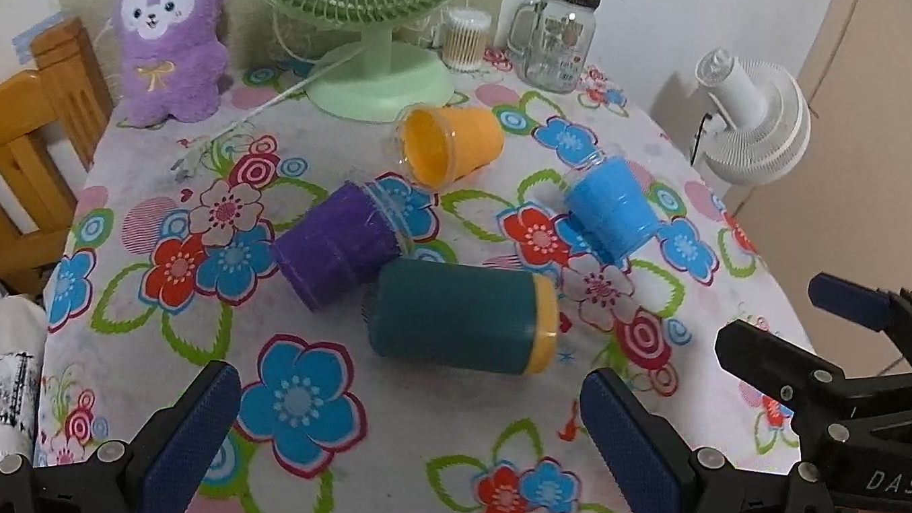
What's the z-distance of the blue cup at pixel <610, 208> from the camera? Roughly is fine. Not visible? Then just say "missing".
30 centimeters.
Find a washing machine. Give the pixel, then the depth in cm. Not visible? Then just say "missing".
missing
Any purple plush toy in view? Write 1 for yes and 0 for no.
1
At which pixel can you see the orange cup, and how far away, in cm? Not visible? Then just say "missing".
<451, 144>, 31 centimeters
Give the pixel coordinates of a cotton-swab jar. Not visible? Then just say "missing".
<465, 40>
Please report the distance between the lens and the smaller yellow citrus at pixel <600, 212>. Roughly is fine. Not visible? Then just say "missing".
missing
